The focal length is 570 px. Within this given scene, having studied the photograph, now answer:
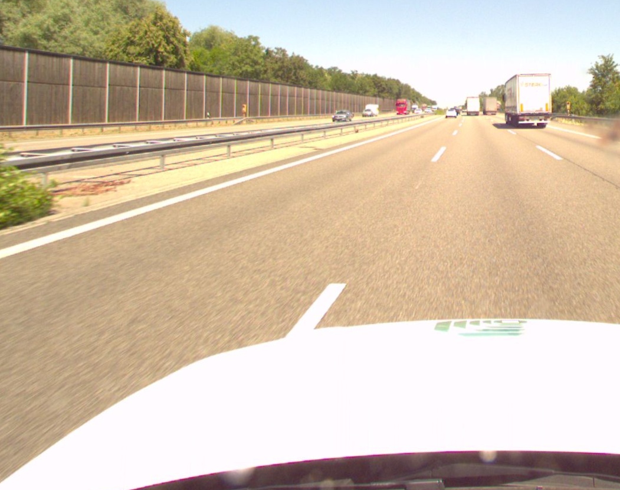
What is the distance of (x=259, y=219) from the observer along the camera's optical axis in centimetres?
862

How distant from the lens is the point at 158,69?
54.4 m

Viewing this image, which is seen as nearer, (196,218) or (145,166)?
(196,218)

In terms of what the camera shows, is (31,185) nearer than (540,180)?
Yes

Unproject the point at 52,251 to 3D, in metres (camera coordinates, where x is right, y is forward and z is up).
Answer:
(-2.70, 7.58, 0.03)

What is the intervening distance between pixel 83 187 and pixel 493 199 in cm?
772

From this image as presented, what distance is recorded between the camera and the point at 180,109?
58.7 metres

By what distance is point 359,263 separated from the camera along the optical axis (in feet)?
19.7

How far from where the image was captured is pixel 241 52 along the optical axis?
7808 centimetres

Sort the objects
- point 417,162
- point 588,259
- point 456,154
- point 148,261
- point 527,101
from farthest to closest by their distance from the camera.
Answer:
point 527,101, point 456,154, point 417,162, point 148,261, point 588,259

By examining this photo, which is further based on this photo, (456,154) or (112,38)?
(112,38)

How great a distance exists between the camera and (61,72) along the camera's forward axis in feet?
142

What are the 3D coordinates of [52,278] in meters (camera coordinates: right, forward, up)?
(-2.21, 6.29, -0.22)

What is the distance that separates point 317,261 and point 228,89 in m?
65.2

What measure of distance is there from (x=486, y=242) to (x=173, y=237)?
3.88 meters

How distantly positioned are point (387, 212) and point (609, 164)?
816 centimetres

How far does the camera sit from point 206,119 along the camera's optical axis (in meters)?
59.2

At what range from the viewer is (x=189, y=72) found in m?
59.4

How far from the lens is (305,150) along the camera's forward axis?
73.5 feet

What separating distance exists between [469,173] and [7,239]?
8.47 m

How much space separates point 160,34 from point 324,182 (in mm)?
48939

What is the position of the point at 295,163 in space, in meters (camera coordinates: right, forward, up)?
(-0.35, 17.12, 2.28)

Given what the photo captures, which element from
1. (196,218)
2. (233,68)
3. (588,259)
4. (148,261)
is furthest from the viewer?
(233,68)
